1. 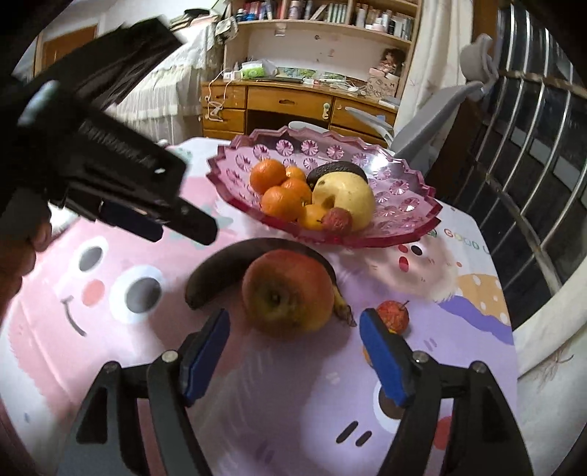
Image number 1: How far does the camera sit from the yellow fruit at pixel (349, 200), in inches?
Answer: 8.3 in
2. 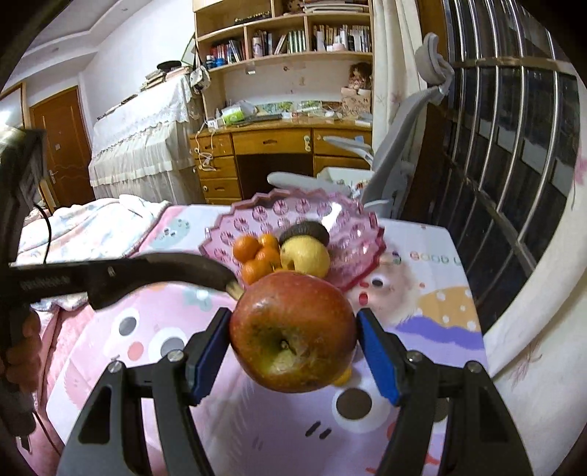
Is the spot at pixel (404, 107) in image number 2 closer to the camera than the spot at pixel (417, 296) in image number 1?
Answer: no
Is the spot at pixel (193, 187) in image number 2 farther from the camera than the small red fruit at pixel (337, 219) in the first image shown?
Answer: yes
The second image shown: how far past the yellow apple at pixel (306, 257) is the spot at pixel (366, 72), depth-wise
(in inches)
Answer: 31.0 in
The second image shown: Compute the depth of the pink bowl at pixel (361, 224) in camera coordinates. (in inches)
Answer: 14.1 in
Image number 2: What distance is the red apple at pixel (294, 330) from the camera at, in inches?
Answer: 3.7 in
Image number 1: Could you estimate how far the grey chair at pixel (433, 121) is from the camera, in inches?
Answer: 14.9 in
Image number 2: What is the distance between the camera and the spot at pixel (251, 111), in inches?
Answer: 58.6 in
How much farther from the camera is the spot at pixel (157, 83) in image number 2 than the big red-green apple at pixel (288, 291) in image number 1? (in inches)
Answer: 40.0 in
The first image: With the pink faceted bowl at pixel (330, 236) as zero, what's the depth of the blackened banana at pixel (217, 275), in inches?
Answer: 0.9 in
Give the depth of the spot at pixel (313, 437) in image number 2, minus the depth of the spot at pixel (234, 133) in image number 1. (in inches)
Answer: -41.5 in
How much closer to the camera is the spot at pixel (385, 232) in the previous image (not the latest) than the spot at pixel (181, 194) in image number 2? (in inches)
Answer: 48.5 in
